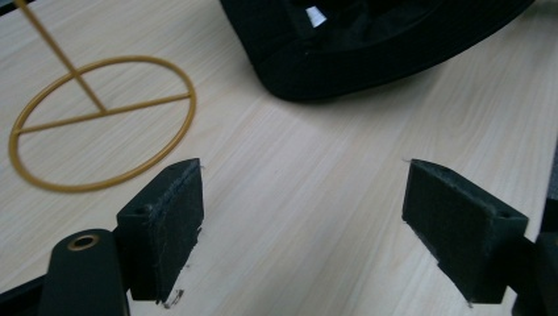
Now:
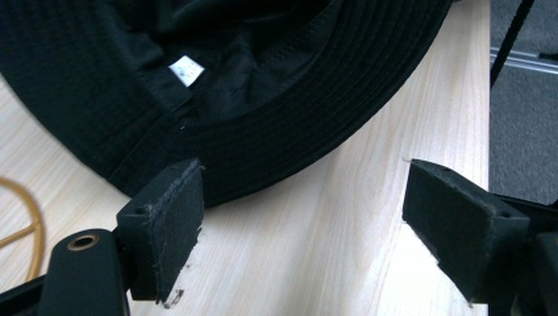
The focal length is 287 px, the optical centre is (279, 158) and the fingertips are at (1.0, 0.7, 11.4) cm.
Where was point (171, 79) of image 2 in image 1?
[305, 18]
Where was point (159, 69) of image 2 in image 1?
[300, 7]
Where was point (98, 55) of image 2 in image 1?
out of view
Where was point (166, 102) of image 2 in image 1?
[300, 31]
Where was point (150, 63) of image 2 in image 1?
[297, 0]
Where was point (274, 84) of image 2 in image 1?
[390, 29]
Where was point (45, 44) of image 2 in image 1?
out of view
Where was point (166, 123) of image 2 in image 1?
[297, 46]
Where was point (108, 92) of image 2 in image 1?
[267, 10]
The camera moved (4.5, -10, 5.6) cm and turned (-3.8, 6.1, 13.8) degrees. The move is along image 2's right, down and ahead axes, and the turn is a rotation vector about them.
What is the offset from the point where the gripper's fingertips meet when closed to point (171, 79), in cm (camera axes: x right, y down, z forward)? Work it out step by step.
Match in image 1: (305, 18)
Lens distortion: small
Without the rotation = (305, 18) rotated by (3.8, -6.1, -13.8) degrees = (237, -5)
Parallax in y = -5 - 79 = -84 px
Pixels from centre = -5 - 158 = -163 px
Depth = (focal length · move down - pixels from centre · move ahead) / parallax = (287 · (-10) - (-163) · 5.6) / (-84) = (-2870 - (-912.8)) / (-84) = -1957.2 / (-84) = 23.3 cm
Right of the camera = (x - centre x) · depth / focal length = (171 - 279) · 23.3 / 287 = -8.8 cm
Down from the camera = (y - centre y) · depth / focal length = (79 - 158) · 23.3 / 287 = -6.4 cm
Offset = (right, down, depth) - fingertips = (-8.8, -6.4, 23.3) - (1.0, 0.7, 11.4) = (-9.8, -7.1, 11.9) cm
Between the fingers? no
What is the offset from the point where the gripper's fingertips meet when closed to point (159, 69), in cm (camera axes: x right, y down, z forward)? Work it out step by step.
Match in image 1: (300, 7)
Lens distortion: small
Without the rotation = (300, 7) rotated by (3.8, -6.1, -13.8) degrees = (229, -16)
Parallax in y = -16 - 69 = -85 px
Pixels from centre = -16 - 158 = -174 px
Depth = (focal length · move down - pixels from centre · move ahead) / parallax = (287 · (-10) - (-174) · 5.6) / (-85) = (-2870 - (-974.4)) / (-85) = -1895.6 / (-85) = 22.3 cm
Right of the camera = (x - centre x) · depth / focal length = (159 - 279) · 22.3 / 287 = -9.3 cm
Down from the camera = (y - centre y) · depth / focal length = (69 - 158) · 22.3 / 287 = -6.9 cm
Offset = (right, down, depth) - fingertips = (-9.3, -6.9, 22.3) - (1.0, 0.7, 11.4) = (-10.3, -7.6, 10.9) cm
Between the fingers? no
